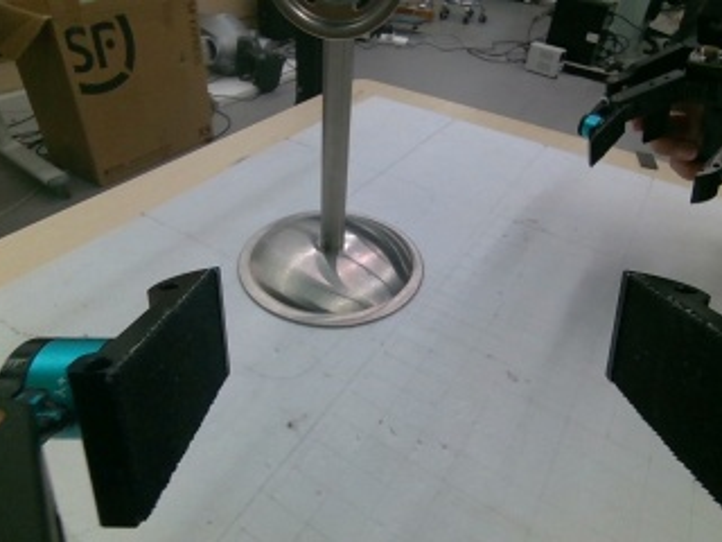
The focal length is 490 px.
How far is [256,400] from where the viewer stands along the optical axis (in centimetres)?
29.8

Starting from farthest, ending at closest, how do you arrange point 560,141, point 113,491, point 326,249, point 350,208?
point 560,141, point 350,208, point 326,249, point 113,491

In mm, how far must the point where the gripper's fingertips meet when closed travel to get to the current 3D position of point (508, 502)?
196

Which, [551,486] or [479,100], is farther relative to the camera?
[479,100]

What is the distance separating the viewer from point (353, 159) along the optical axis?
0.543m

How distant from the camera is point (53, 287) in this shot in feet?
1.185

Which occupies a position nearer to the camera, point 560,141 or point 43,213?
point 560,141

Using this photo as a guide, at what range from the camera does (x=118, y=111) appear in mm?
1579

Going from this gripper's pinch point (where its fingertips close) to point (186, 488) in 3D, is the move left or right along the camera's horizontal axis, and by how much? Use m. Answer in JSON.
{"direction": "left", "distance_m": 0.102}

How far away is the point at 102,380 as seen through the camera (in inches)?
2.48

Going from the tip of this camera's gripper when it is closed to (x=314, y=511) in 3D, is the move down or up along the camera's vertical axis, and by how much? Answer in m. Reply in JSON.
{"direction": "down", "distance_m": 0.115}

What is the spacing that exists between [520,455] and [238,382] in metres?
0.174

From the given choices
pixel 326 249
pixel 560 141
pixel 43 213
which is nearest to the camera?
pixel 326 249

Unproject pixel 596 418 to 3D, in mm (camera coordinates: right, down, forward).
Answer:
(147, 92, 300)

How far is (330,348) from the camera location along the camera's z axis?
0.332 metres

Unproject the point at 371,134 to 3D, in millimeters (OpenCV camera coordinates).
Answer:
(13, -167, 598)

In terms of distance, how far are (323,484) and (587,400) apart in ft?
0.576

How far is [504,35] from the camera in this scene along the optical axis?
3448 mm

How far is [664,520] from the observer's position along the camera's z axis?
9.97 inches

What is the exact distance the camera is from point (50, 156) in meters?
1.721

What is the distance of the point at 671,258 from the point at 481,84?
2.409 metres

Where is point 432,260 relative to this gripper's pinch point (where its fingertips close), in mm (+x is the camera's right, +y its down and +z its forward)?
(48, -16, 298)

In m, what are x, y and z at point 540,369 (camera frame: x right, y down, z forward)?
(0.121, 0.066, 0.328)

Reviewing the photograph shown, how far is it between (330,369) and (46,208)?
1552 millimetres

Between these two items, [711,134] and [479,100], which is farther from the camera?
[479,100]

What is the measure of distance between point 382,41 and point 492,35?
86.9cm

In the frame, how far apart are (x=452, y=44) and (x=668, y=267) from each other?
3.141 metres
